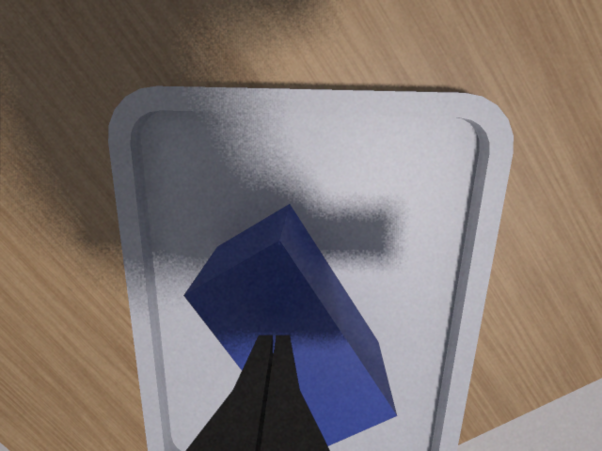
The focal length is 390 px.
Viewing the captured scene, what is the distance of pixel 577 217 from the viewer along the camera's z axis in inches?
5.58

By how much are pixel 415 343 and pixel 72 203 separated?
0.477 ft

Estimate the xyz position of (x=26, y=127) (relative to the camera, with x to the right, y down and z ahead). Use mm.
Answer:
(-99, -36, 140)

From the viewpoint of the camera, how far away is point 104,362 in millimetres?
170

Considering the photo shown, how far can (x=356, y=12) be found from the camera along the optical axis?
124 millimetres

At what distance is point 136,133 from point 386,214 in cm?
9.2

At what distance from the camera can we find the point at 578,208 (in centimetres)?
14.1

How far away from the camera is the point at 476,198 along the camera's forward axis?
134 millimetres

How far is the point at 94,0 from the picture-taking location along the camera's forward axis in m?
0.126

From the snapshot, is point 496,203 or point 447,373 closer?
point 496,203

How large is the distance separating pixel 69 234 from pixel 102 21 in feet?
0.260

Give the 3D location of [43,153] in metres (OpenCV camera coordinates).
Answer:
(-0.095, -0.027, 0.143)

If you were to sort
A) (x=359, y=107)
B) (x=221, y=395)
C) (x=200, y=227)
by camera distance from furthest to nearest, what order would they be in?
(x=221, y=395) > (x=200, y=227) > (x=359, y=107)

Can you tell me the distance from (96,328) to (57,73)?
10.1 centimetres

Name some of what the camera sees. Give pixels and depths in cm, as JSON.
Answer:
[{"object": "tray", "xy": [357, 208], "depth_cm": 14.1}, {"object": "block", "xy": [304, 306], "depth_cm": 11.0}]

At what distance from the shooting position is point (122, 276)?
157 mm

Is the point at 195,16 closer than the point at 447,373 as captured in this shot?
Yes

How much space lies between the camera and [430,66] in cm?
12.8
